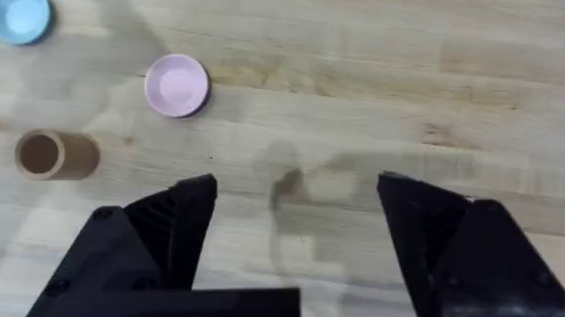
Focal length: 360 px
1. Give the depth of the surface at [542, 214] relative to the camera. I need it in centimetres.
About 41.4 centimetres.
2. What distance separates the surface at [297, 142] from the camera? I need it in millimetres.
About 440 millimetres.
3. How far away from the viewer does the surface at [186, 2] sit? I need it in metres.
About 0.462 metres.
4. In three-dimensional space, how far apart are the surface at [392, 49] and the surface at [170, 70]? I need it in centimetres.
About 28.0 centimetres.
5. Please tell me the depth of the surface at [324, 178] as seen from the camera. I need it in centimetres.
About 43.5 centimetres.
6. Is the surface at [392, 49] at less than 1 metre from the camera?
Yes.
